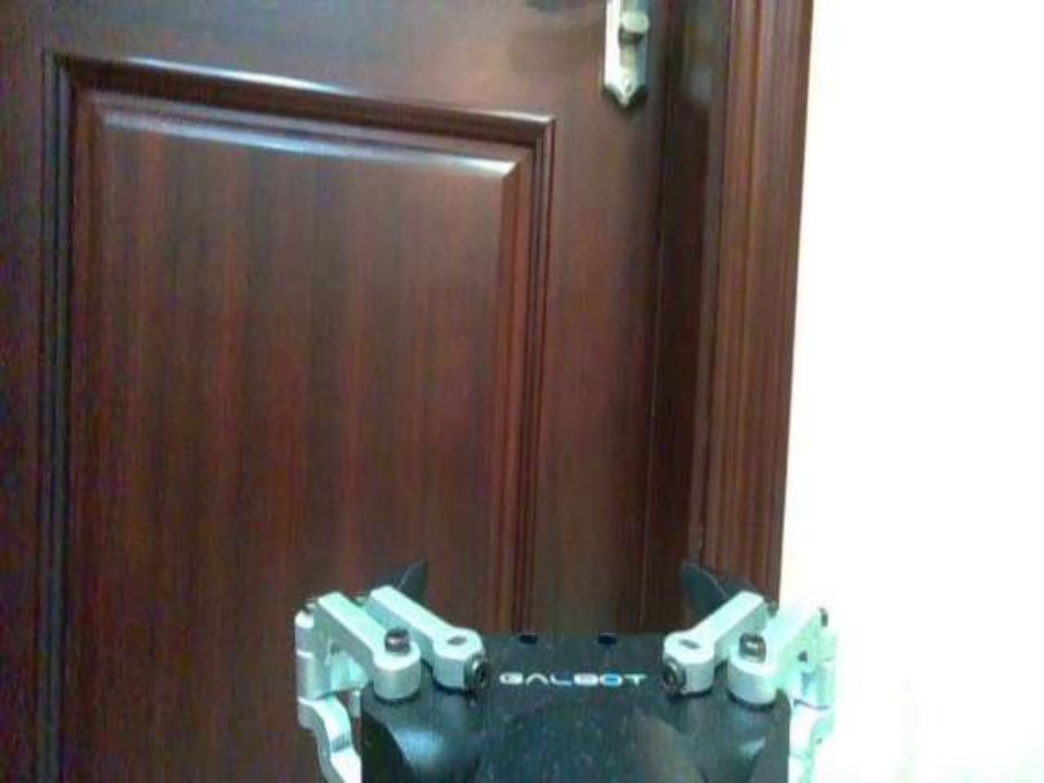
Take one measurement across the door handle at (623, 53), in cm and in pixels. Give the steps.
Actual span ≈ 4.1 cm
Edges: (606, 52), (647, 55)
Span in the image = √((647 - 606)² + (55 - 52)²) = 41 px
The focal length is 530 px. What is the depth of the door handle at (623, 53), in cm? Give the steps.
Depth = focal length · actual span / span in the image = 530 · 4.1 / 41 = 53.0 cm
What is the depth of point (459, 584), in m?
0.531
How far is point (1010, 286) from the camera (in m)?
0.488
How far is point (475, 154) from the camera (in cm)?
51.8
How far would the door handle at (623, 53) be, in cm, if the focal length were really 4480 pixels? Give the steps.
Depth = focal length · actual span / span in the image = 4480 · 4.1 / 41 = 448.0 cm
